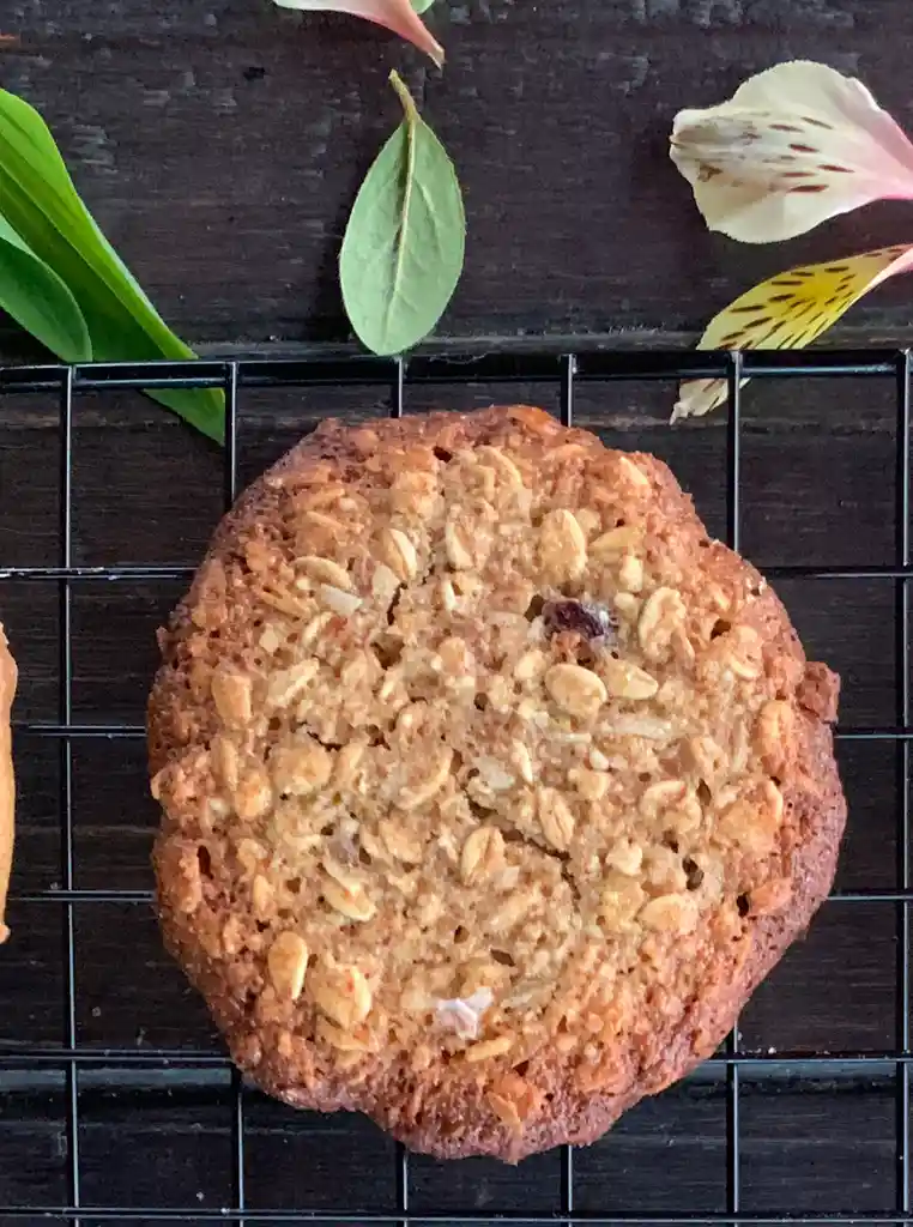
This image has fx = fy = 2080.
Query: Check whether the point at column 560, row 919 lies at a greater depth than the point at column 410, row 65. Format: JSON
Result: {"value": false}
Query: Which is at less depth: the point at column 260, row 308 or the point at column 295, row 674? Format: JSON
Result: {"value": "point at column 295, row 674"}
Query: Straight-line distance, the point at column 560, row 919 to the green leaf at column 403, row 240 (cm)? Format: JSON
Result: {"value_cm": 10.3}
Query: What's the depth to the green leaf at column 403, row 240 (cm)? Format: JSON
Result: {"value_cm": 30.1}
Query: i need the depth for the oatmeal cookie at column 479, row 781
Report lengths in cm. Format: JSON
Result: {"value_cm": 26.4}
